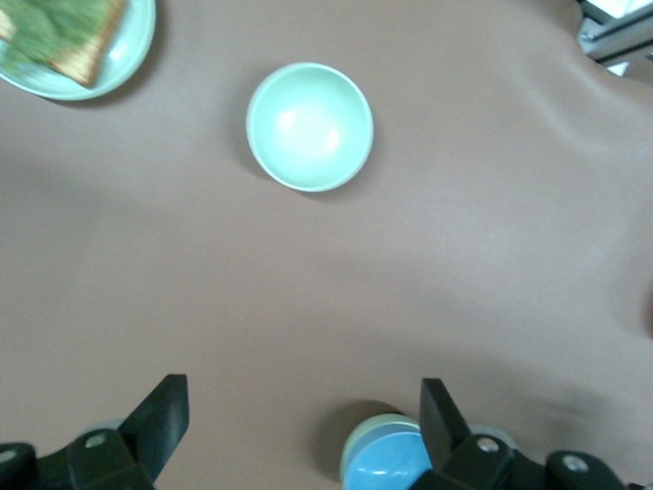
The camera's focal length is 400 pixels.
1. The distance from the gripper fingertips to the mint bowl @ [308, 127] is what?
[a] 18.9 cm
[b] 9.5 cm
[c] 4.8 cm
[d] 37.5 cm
[d]
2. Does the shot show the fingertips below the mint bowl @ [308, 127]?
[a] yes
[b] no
[a]
